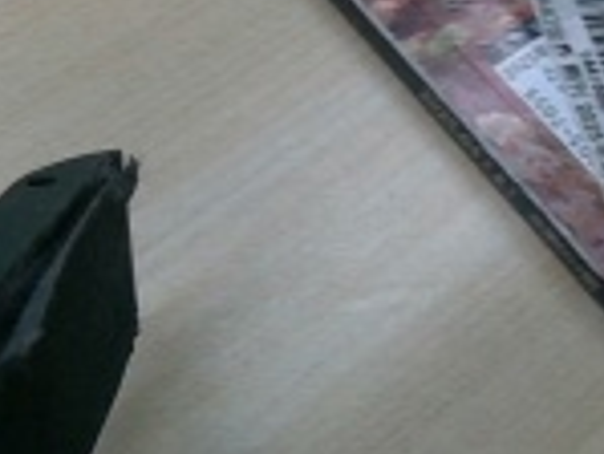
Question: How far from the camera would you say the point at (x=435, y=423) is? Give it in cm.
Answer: Looks like 11.4 cm.

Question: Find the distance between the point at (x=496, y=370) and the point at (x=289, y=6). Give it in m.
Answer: They're about 0.065 m apart.

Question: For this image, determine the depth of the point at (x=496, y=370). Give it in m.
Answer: 0.116 m, roughly.

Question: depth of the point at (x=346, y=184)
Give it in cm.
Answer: It's about 12.7 cm away.

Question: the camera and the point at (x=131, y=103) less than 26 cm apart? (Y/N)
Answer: Y

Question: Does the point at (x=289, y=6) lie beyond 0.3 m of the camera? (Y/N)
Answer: N

